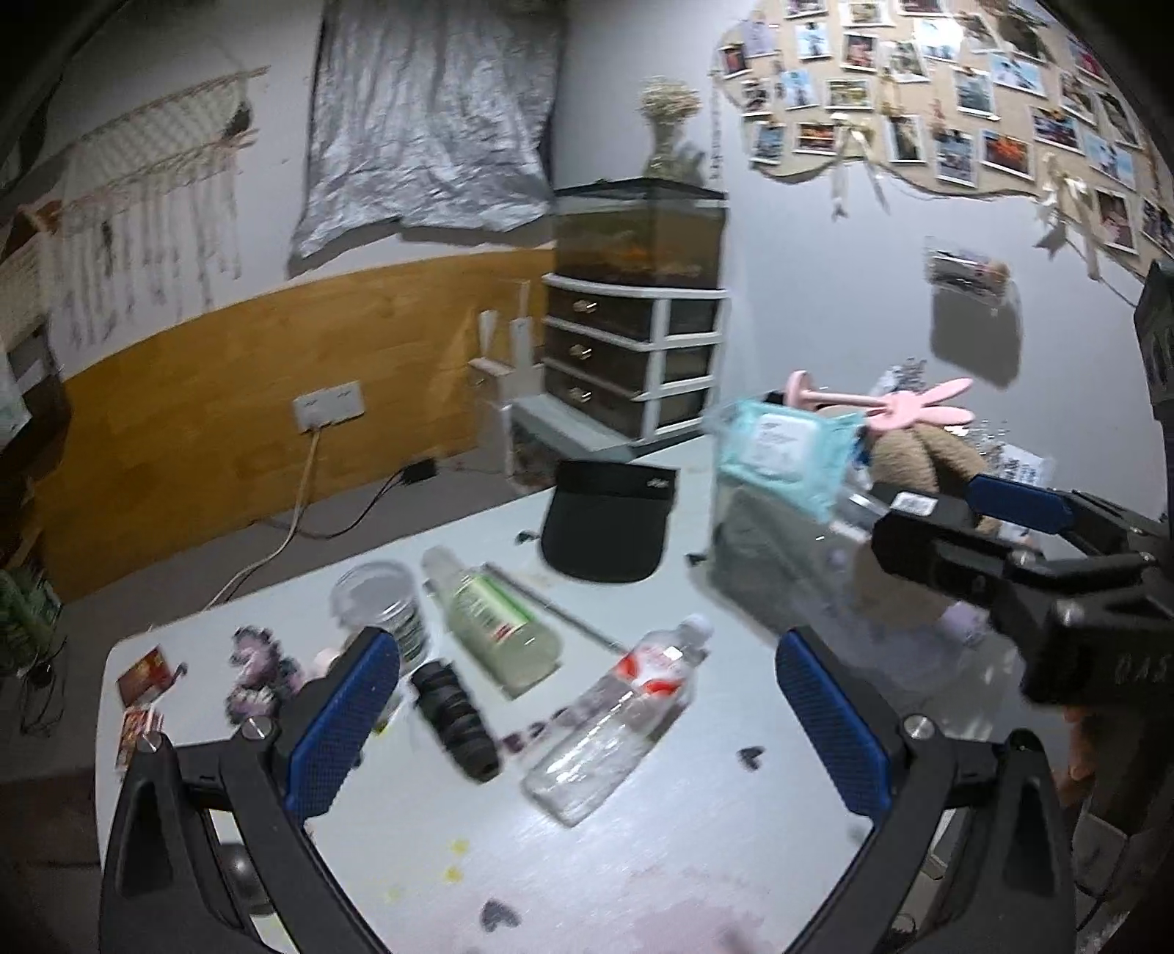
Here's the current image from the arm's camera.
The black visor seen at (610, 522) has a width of 16.2 centimetres.
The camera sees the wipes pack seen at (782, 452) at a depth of 39.3 centimetres.
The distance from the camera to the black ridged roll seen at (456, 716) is 33.3 centimetres.
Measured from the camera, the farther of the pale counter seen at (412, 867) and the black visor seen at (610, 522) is the black visor.
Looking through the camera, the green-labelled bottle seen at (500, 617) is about 40.2 centimetres away.
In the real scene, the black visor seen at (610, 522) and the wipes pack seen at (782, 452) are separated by 23.7 centimetres, point to point.
